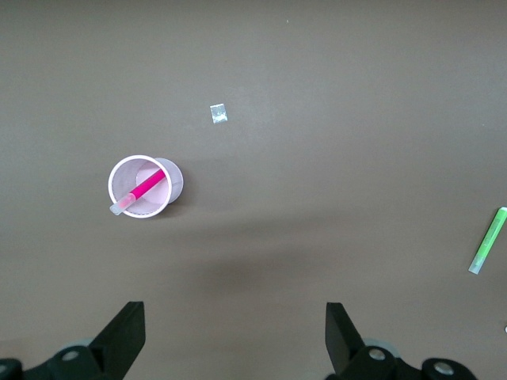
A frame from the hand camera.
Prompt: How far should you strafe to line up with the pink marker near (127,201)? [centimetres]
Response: 17 cm to the left

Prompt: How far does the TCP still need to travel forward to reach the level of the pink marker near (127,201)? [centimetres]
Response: roughly 27 cm

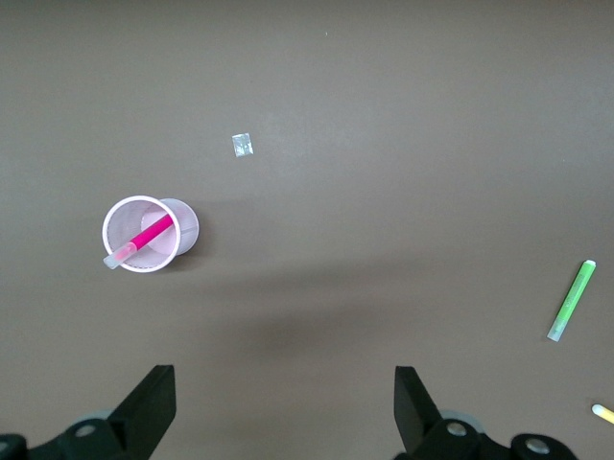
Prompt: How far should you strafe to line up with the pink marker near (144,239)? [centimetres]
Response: 19 cm to the left

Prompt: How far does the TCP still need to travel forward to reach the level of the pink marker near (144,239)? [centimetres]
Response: roughly 29 cm

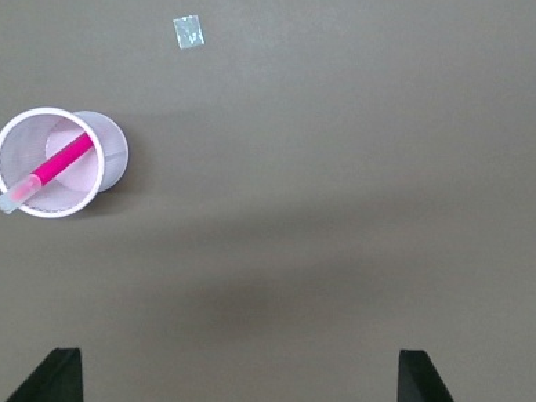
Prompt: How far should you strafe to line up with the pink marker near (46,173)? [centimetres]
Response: 18 cm to the left

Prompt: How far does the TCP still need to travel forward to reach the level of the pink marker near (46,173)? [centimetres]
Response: roughly 29 cm

